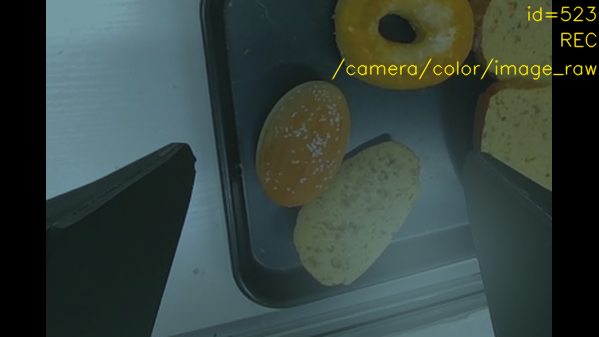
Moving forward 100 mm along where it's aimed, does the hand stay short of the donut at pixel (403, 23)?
Yes
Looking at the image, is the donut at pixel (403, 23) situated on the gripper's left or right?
right
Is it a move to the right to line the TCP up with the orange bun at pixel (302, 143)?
No
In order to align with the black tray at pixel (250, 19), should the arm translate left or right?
left
